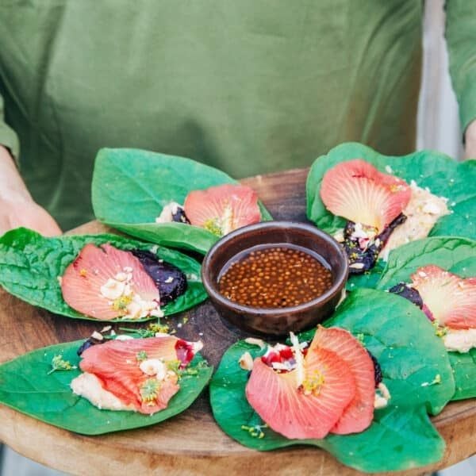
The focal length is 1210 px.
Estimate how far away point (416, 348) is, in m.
0.710
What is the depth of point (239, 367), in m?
0.722
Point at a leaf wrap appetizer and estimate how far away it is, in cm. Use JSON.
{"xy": [401, 378], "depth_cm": 70.1}
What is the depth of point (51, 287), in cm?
78.7
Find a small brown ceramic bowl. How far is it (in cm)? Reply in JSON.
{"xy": [276, 315], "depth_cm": 71.9}
